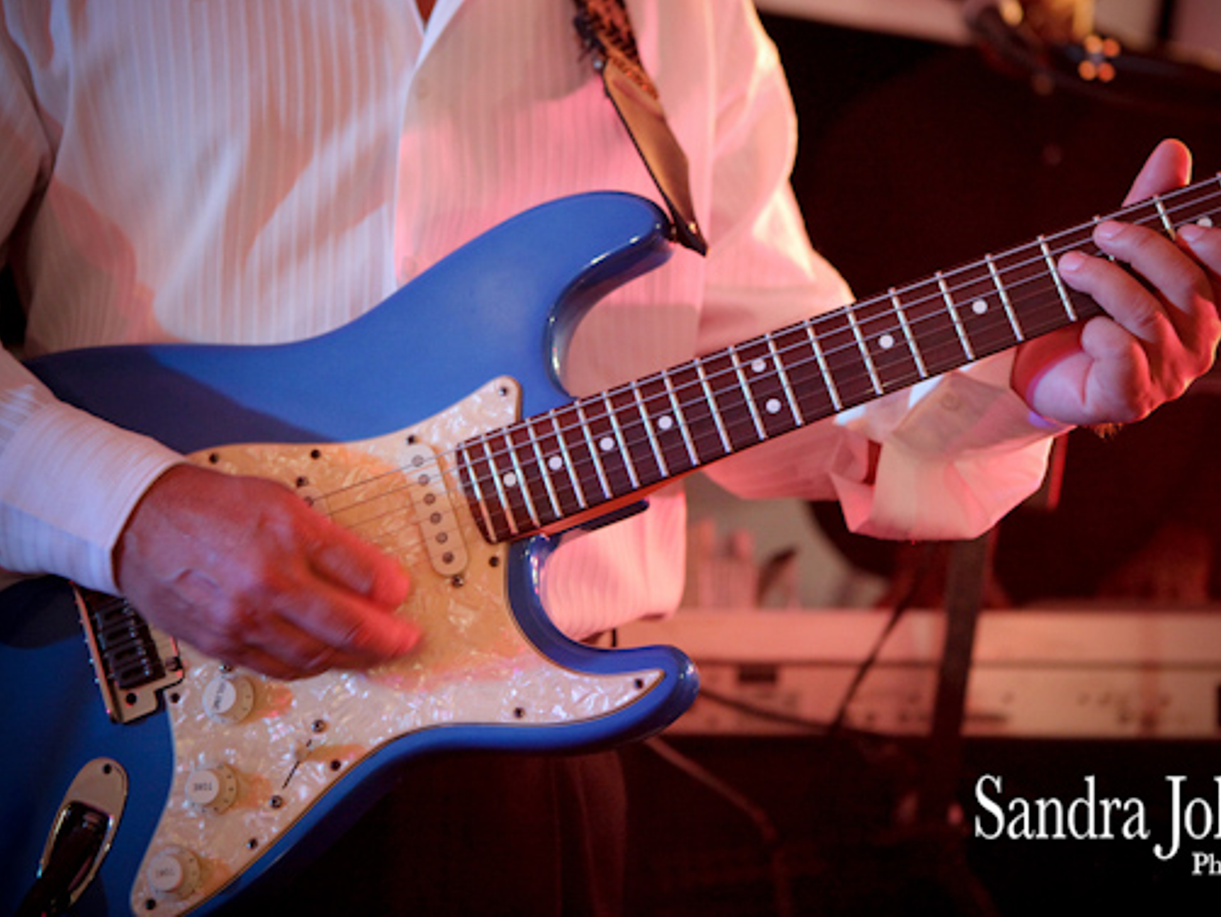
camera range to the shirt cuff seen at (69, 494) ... 574 mm
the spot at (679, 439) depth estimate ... 604 mm
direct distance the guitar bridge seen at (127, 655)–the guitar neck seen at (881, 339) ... 398 mm
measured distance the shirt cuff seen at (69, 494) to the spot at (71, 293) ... 165 mm
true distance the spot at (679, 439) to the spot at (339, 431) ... 172 mm
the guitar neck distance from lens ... 595 mm
